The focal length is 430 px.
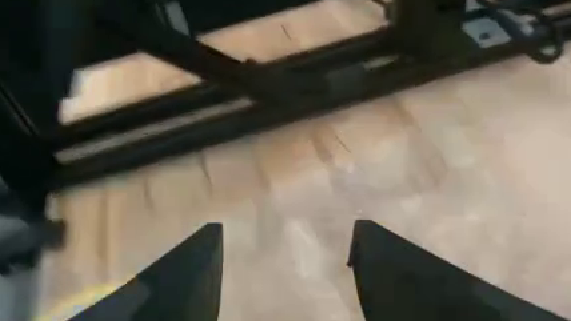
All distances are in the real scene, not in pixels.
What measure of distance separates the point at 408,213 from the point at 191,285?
0.257 metres

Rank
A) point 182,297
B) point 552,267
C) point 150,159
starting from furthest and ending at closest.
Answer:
point 150,159
point 552,267
point 182,297

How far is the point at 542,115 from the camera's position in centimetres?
35.8

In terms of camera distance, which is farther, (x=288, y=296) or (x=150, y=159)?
(x=150, y=159)

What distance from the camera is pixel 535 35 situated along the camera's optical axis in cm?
40.0

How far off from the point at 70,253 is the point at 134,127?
0.122 meters

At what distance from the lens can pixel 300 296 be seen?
27.2 cm

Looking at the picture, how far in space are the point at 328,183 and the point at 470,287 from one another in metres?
0.259

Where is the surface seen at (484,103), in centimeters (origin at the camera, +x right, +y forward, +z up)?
(16.4, 37.4, 4.7)

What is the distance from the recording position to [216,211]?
0.322 metres

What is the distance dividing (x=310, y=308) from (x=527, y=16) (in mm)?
334

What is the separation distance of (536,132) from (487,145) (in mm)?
40

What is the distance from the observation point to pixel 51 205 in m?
0.341

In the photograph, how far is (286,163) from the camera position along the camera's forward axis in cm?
35.0

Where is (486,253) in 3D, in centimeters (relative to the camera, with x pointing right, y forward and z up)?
(12.4, 28.1, -5.9)

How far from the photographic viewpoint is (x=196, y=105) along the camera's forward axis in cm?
38.1

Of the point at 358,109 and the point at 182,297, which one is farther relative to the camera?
the point at 358,109

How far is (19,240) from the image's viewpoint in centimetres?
31.3

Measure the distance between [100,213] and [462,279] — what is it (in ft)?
1.020

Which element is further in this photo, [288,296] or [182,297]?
[288,296]

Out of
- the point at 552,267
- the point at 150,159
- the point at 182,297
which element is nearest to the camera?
the point at 182,297

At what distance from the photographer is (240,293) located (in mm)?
275

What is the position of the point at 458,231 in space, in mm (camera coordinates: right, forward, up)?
(112, 294, -47)
